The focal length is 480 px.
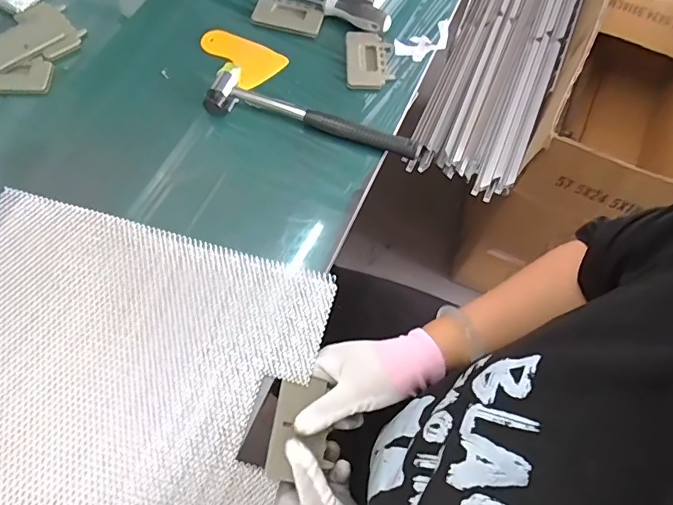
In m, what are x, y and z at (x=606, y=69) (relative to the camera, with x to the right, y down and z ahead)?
(0.541, -0.367, 0.956)

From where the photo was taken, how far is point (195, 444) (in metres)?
0.40

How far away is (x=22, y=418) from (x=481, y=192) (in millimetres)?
637

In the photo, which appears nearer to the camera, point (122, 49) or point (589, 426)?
point (589, 426)

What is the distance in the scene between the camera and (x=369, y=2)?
603 millimetres

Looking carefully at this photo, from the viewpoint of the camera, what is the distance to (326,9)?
0.61 m

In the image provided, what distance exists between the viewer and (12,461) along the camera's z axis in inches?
15.10

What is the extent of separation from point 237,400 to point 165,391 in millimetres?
62

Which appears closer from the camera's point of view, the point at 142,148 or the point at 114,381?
the point at 114,381

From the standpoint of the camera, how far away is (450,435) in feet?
0.96

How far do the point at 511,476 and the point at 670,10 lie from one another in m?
1.01

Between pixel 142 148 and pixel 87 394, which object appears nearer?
pixel 87 394

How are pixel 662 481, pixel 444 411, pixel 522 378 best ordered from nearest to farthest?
pixel 662 481, pixel 522 378, pixel 444 411

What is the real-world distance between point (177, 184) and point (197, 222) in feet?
0.35

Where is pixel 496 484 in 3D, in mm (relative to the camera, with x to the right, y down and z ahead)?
(89, 129, 266)

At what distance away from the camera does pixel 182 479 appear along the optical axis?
387 millimetres

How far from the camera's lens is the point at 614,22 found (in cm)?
92.0

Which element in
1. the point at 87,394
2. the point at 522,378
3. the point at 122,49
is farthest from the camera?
the point at 122,49

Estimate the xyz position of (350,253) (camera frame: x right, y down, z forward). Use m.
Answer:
(0.037, 0.002, 1.308)

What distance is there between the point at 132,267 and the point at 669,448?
417 mm

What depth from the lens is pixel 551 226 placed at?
0.76 m

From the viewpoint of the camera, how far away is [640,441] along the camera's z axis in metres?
0.22

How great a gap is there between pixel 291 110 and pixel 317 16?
6.44 inches
